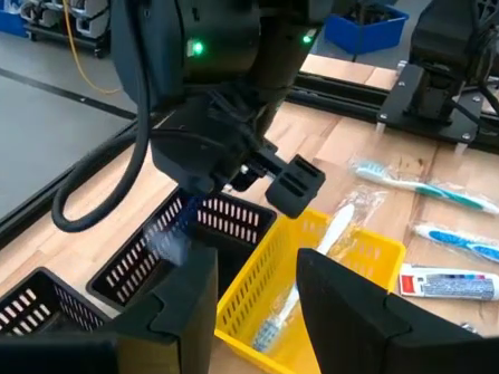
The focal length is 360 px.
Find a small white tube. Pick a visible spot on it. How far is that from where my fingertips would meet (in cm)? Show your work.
Where the fingertips would meet: pixel (259, 268), depth ≈ 11.0 cm
Small white tube: pixel (425, 283), depth ≈ 34.5 cm
Forward = object depth - fingertip depth = 34.5 - 11.0 = 23.5 cm
Right of the fingertips ≈ 18.2 cm
Down from the fingertips ≈ 5.6 cm
Straight-line distance = √(forward² + right² + down²) = √(23.5² + 18.2² + 5.6²) = 30.2 cm
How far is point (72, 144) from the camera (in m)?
2.106
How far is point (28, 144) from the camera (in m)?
2.134
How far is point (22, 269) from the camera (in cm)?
39.4
